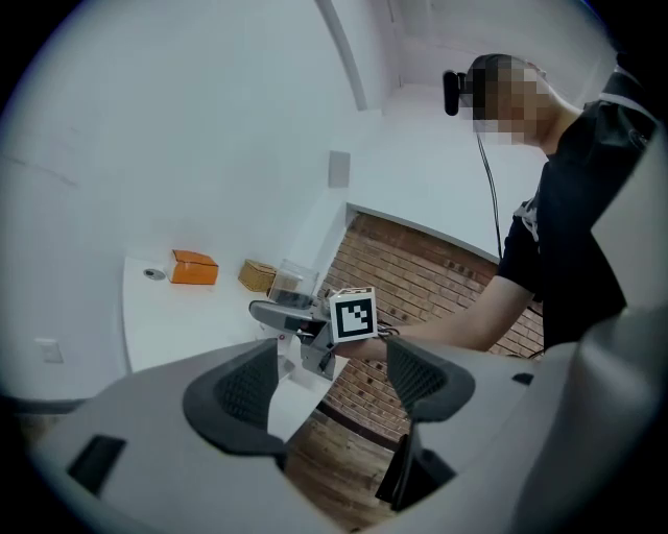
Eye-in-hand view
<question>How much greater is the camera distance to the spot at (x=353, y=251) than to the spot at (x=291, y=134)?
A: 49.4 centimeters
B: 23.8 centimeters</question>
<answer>A</answer>
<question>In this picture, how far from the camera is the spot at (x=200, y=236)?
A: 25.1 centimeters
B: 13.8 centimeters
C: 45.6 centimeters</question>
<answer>C</answer>
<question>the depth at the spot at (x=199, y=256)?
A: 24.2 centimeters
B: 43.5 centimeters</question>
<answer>B</answer>
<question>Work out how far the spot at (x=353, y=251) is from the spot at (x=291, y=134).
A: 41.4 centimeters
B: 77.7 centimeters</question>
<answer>B</answer>
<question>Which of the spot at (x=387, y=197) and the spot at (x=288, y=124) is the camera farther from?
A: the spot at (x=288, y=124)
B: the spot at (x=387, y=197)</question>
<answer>B</answer>
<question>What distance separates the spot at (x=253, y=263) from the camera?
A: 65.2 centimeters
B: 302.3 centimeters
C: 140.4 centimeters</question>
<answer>A</answer>
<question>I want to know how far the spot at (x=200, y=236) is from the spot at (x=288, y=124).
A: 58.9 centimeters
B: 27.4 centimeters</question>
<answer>A</answer>
